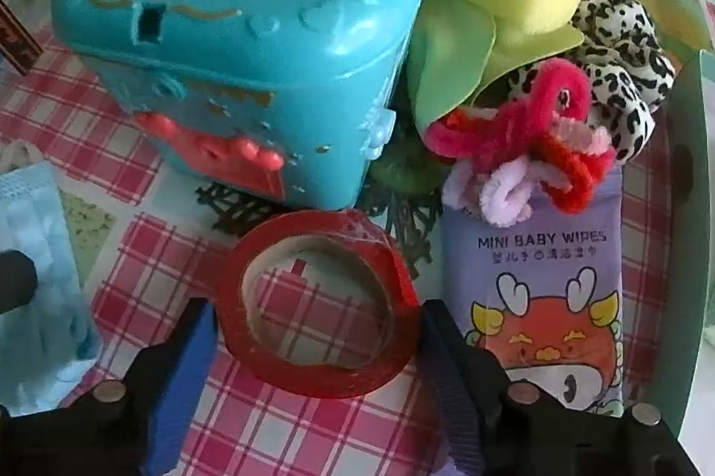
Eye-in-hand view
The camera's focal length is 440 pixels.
[request] To crop the mask out of the photo while keeping the spotted scrunchie, which edge should you trim from: top or bottom?
[reply] bottom
[request] The mask would linger in the frame longest under a pan in which direction, left or right?
[reply] left
[request] Going sideways from the right border of the picture to the red tape roll, would the path cross the spotted scrunchie's horizontal position?
[reply] yes
[request] If a cursor moved straight across the picture from right to left, would it pass the red tape roll before the mask?
[reply] yes
[request] If the camera turned away from the spotted scrunchie by mistake, from which edge of the view would the spotted scrunchie leave, right or left?
[reply] right
